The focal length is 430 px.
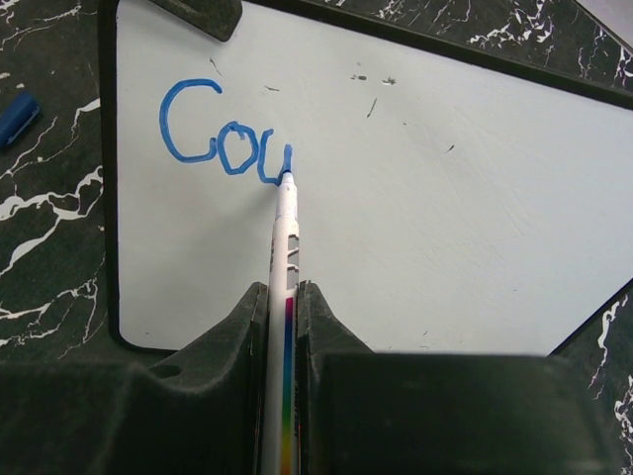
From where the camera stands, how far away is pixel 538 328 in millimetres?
289

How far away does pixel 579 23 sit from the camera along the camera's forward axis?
0.478 m

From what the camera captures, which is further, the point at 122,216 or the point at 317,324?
the point at 122,216

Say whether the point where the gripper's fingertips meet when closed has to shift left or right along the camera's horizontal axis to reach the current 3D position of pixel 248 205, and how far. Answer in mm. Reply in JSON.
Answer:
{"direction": "left", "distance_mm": 20}

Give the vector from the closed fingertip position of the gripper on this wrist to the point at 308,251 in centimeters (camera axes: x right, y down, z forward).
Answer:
(0.7, -1.2, 7.1)

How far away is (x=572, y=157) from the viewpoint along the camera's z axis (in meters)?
0.193

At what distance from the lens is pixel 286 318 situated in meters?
0.130

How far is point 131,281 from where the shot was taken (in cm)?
22.2

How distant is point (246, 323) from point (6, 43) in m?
0.307

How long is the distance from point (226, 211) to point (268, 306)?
3.15 inches

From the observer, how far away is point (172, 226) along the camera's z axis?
0.201m

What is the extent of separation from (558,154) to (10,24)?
1.149 feet

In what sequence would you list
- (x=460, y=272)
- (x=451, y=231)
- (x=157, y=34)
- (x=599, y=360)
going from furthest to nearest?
(x=599, y=360) > (x=460, y=272) > (x=451, y=231) > (x=157, y=34)

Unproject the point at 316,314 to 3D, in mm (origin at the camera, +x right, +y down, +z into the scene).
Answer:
(0, 20, 111)

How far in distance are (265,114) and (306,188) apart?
0.040 m

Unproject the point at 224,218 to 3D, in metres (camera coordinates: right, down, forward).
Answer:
(-0.044, -0.009, 0.201)

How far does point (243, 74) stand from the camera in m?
0.157

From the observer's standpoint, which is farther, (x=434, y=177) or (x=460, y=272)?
(x=460, y=272)

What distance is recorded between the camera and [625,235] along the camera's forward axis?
9.02 inches

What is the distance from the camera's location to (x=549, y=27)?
0.462m

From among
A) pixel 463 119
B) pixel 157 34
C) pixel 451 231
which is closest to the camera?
pixel 157 34

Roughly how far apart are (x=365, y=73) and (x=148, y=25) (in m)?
0.077

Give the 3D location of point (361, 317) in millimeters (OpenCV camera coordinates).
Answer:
(27, 49, 262)

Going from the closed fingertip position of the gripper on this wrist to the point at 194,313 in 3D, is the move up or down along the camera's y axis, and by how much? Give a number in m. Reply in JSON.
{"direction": "down", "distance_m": 0.024}

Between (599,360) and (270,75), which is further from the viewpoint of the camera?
(599,360)

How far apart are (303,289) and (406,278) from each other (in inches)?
4.65

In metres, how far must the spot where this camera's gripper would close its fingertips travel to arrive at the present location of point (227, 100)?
0.076
